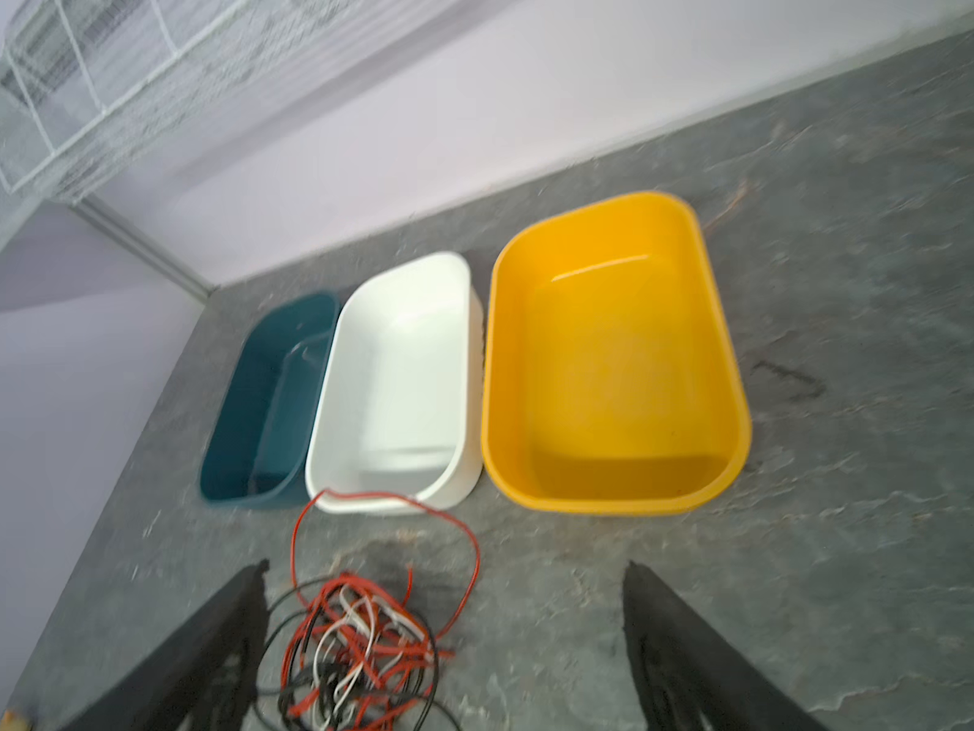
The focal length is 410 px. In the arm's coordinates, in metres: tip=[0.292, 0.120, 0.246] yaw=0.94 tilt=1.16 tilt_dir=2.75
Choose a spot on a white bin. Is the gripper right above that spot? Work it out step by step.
White bin: pixel (397, 422)
Spot straight below the gripper: (617, 639)
Error right in the image ~ -0.174 m
Error up in the image ~ 0.185 m
Image right, in the arm's axes = (cos(yaw), sin(yaw)) = (cos(0.94), sin(0.94)) = (0.590, 0.808)
Image up, in the arm's axes = (-sin(yaw), cos(yaw)) = (-0.808, 0.590)
Move = error right * image right + error up * image up = -0.174 * (0.590, 0.808) + 0.185 * (-0.808, 0.590) = (-0.252, -0.031) m
New position = tip + move = (0.292, 0.120) + (-0.252, -0.031) = (0.040, 0.089) m
Distance to move = sqrt((-0.252)**2 + (-0.031)**2) = 0.254 m
Lined up (within 0.02 m)? 0.254 >= 0.02, so no
